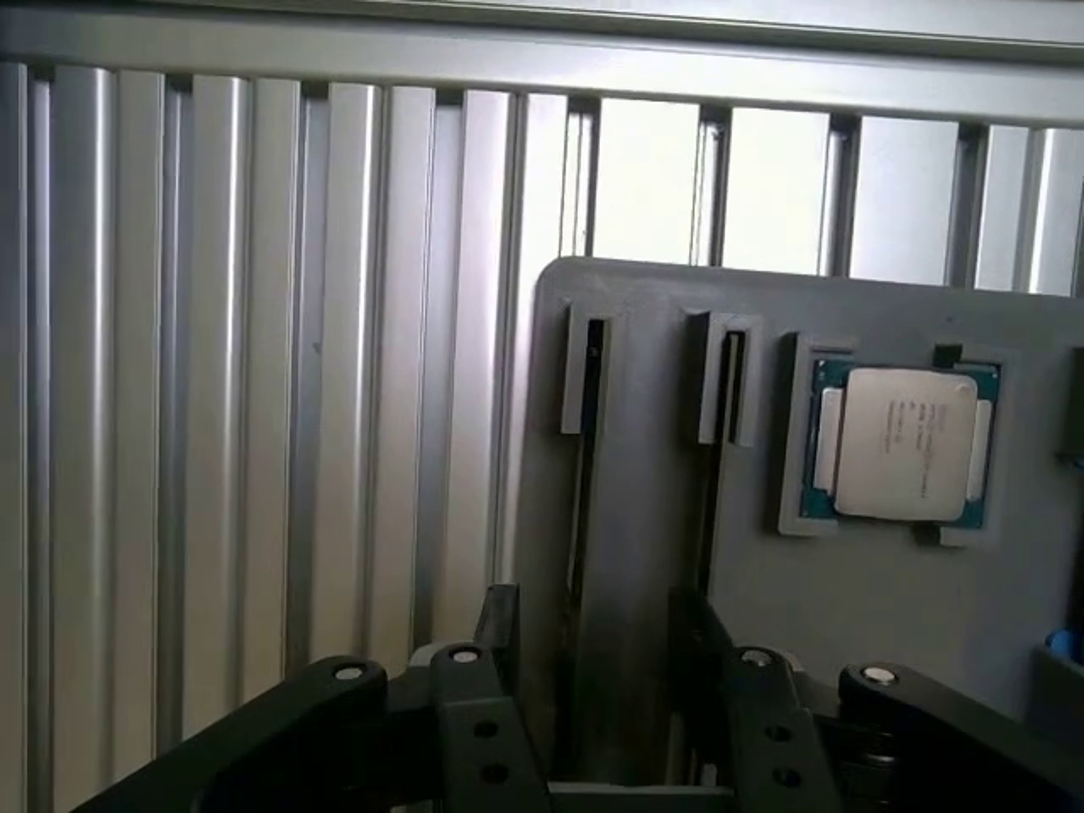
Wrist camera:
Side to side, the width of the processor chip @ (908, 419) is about 4 centimeters.
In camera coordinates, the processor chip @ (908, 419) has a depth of 18 centimeters.
